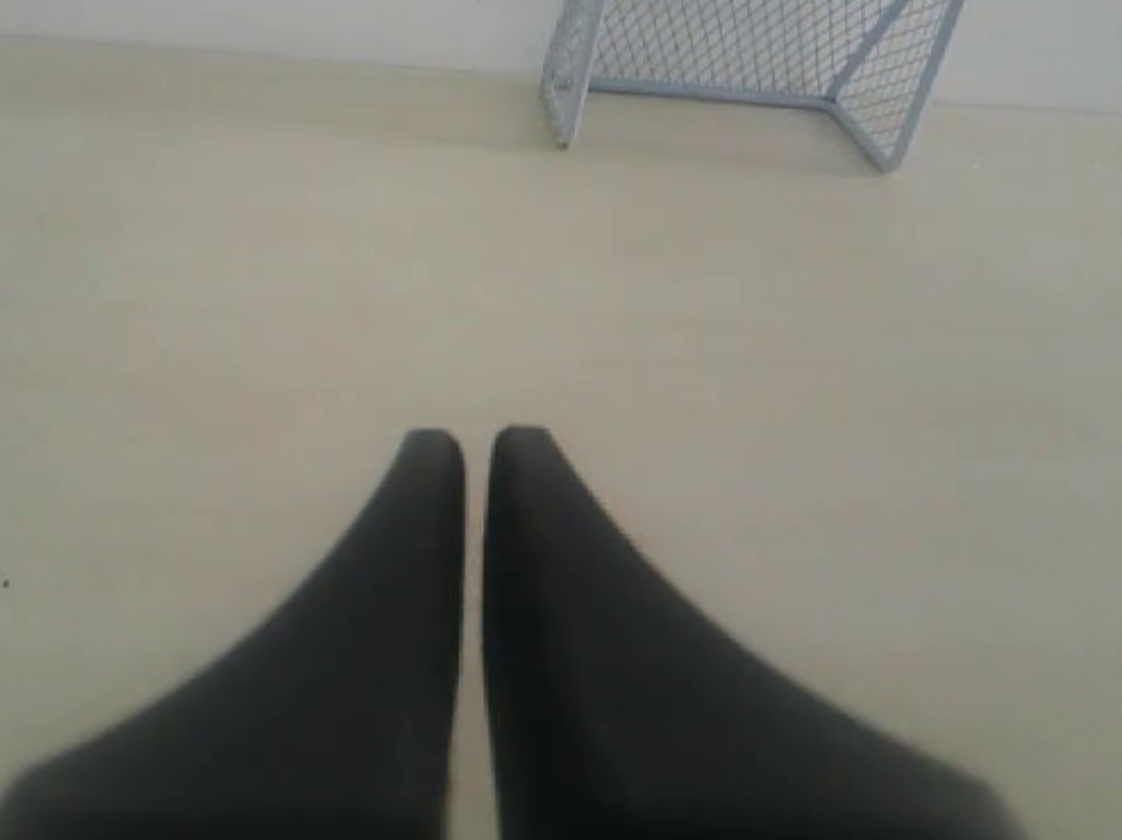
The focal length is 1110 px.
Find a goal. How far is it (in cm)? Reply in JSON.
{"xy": [748, 35], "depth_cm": 68.5}
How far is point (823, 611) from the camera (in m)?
0.357
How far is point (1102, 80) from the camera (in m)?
0.757
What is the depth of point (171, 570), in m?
0.335
